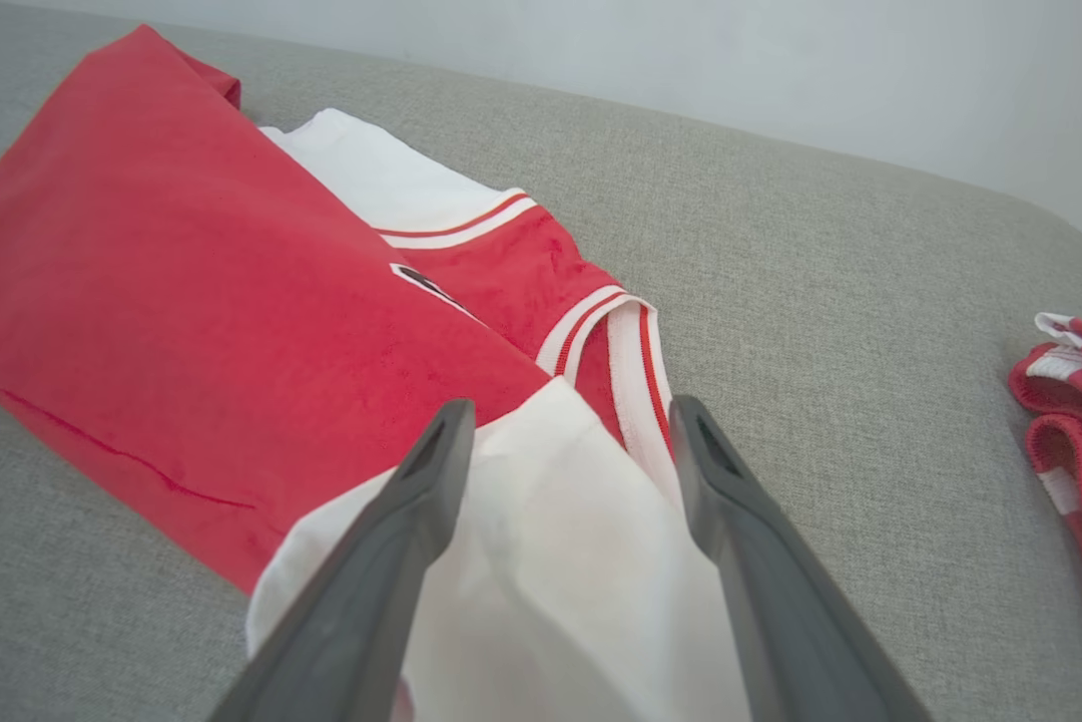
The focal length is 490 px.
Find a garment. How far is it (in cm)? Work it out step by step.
Pixel: (193, 322)
Edges: (81, 470), (335, 199)
Apparent size = sqrt((335 - 81)^2 + (470 - 199)^2) = 371 px
True size: about 11.6 cm
Distance = focal length * true size / apparent size = 490 * 11.6 / 371 = 15.3 cm
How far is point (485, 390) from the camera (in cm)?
14.7
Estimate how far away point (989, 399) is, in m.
0.22
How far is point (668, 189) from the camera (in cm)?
26.4
